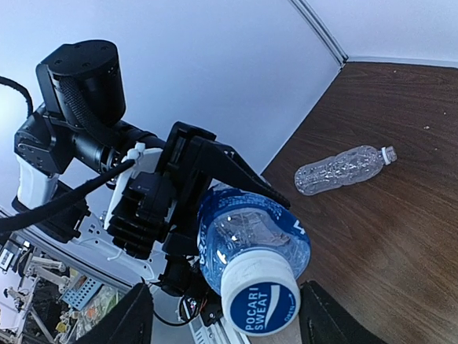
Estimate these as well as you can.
Q: If the white cap at (260, 290) is to end up where the bottle at (356, 164) is now, must it go right or left in the camera view?
A: right
Q: Turning the picture a quarter turn counterclockwise, is the white cap at (260, 290) then below or above the bottle at (356, 164)?
A: below
Q: Which of the white cap at (260, 290) or the bottle at (356, 164) leaves more empty space between itself and the top of the image?
A: the white cap
Q: To make 'the bottle at (356, 164) is ___ the camera than the white cap at (260, 290)' false, which would you put in the blank, closer to or farther from?
A: closer to
